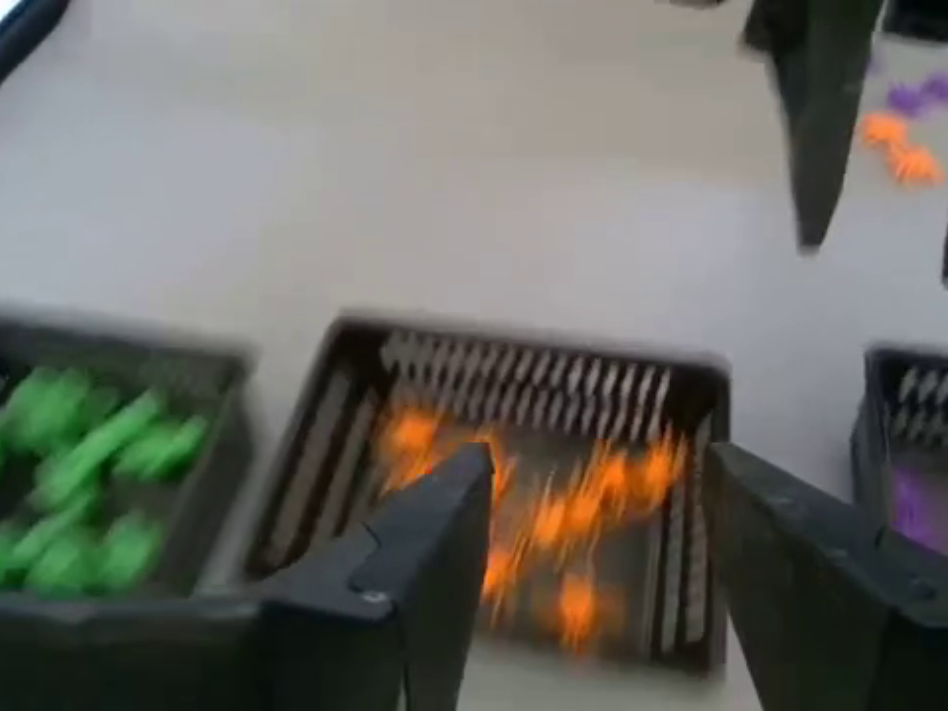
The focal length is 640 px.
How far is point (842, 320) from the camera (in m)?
0.31
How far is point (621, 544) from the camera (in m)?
0.25
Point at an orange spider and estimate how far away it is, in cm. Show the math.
Pixel: (913, 160)
Endpoints: (889, 165), (941, 165)
Span in the image = 941 - 889 = 52 px
True span ~ 3.0 cm
Depth = focal length * true span / span in the image = 640 * 3.0 / 52 = 36.9 cm
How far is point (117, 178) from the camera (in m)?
0.38
